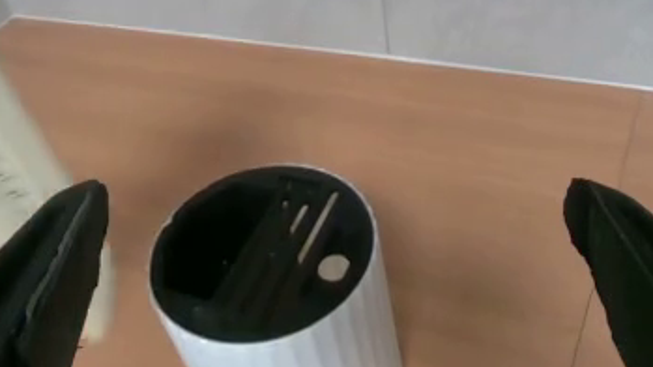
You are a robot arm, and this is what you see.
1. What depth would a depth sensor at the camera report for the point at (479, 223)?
approx. 634mm
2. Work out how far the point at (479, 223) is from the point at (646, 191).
approx. 167mm
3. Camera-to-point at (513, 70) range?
approx. 808mm
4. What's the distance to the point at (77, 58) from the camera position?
approx. 1066mm
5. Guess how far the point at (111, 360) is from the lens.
approx. 579mm
